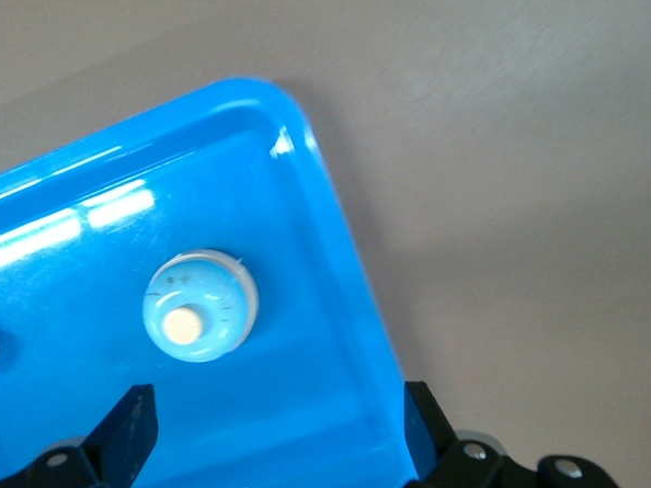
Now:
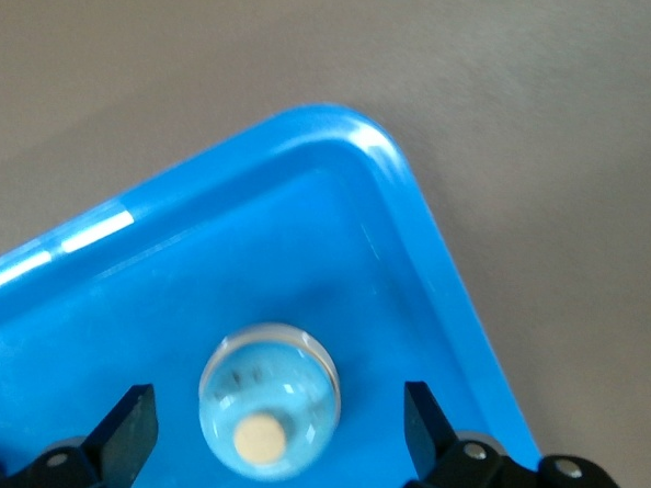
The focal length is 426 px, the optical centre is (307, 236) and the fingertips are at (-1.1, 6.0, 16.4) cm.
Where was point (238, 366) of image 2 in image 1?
[173, 274]
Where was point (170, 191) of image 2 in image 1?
[133, 135]
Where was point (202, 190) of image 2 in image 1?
[156, 136]
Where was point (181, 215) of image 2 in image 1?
[143, 155]
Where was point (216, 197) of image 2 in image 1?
[169, 144]
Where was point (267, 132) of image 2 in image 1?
[208, 95]
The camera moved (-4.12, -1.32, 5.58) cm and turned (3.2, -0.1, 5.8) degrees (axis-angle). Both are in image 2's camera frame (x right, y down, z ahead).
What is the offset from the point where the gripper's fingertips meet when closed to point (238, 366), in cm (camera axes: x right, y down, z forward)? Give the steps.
Same point in image 1: (173, 274)
Lens distortion: small
With the camera's turn undone = (173, 274) rotated by (-3.2, 0.1, -5.8) degrees = (179, 312)
Disparity in x = 179 - 238 = -59 px
Pixels from centre = 179 - 307 = -128 px
Depth = (focal length * move right - pixels from centre * move ahead) / disparity = (426 * (-4.12) - (-128) * 5.58) / (-59) = (-1755.12 - (-714.24)) / (-59) = -1040.88 / (-59) = 17.6 cm
Right of the camera = (x - centre x) * depth / focal length = (238 - 307) * 17.6 / 426 = -2.9 cm
Down from the camera = (y - centre y) * depth / focal length = (366 - 236) * 17.6 / 426 = 5.4 cm
Offset = (right, down, depth) - fingertips = (-2.9, 5.4, 17.6) - (-1.1, 6.0, 16.4) = (-1.8, -0.6, 1.2) cm
Would closing now pinch that exact spot? maybe
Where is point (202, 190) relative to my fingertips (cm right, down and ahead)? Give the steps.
Same point in image 1: (156, 136)
Lens distortion: small
With the camera's turn undone = (156, 136) rotated by (-3.2, 0.1, -5.8) degrees = (150, 176)
Disparity in x = 150 - 202 = -52 px
Pixels from centre = 150 - 307 = -157 px
Depth = (focal length * move right - pixels from centre * move ahead) / disparity = (426 * (-4.12) - (-157) * 5.58) / (-52) = (-1755.12 - (-876.06)) / (-52) = -879.06 / (-52) = 16.9 cm
Right of the camera = (x - centre x) * depth / focal length = (202 - 307) * 16.9 / 426 = -4.2 cm
Down from the camera = (y - centre y) * depth / focal length = (190 - 236) * 16.9 / 426 = -1.8 cm
Offset = (right, down, depth) - fingertips = (-4.2, -1.8, 16.9) - (-1.1, 6.0, 16.4) = (-3.1, -7.8, 0.5) cm
Would closing now pinch that exact spot? no
